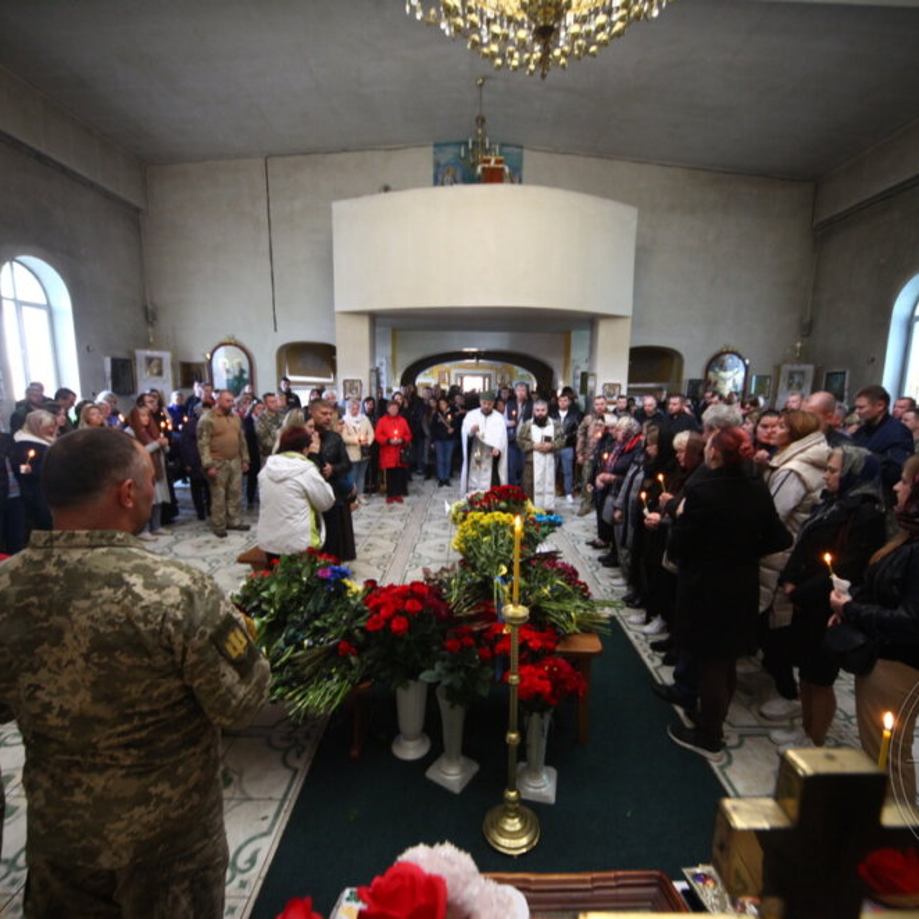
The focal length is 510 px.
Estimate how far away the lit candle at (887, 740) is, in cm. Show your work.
Endpoints: (890, 712), (881, 768)
Real size ≈ 9.1 cm
Size in the image = √((890 - 881)² + (768 - 712)²) = 57 px
Depth = focal length × real size / size in the image = 510 × 9.1 / 57 = 81.4 cm
